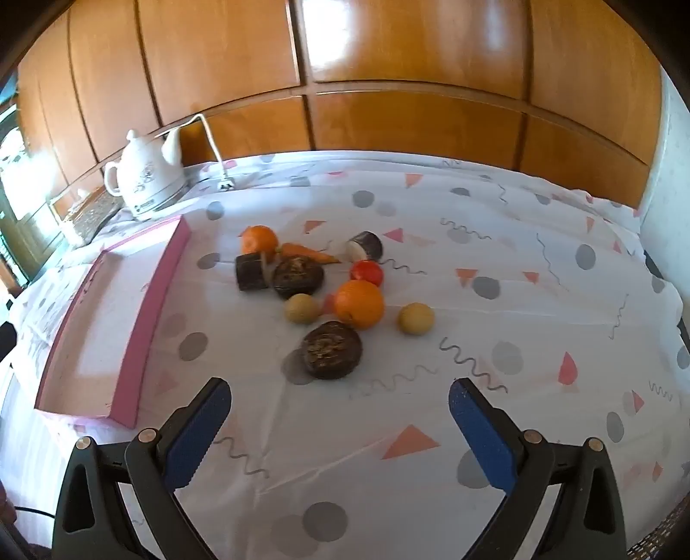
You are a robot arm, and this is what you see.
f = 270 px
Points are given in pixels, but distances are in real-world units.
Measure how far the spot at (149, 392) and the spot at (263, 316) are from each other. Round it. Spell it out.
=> Thirteen centimetres.
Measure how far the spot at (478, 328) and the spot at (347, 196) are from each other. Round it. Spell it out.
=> Twenty-five centimetres.
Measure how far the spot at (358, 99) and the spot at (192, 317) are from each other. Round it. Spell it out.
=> Forty-two centimetres.
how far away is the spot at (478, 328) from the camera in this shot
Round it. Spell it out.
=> Twenty centimetres.
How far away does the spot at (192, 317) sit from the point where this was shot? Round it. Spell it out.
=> Twenty-three centimetres.
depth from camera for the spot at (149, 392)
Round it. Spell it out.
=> Eighteen centimetres.
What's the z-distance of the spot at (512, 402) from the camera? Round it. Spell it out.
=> Sixteen centimetres.
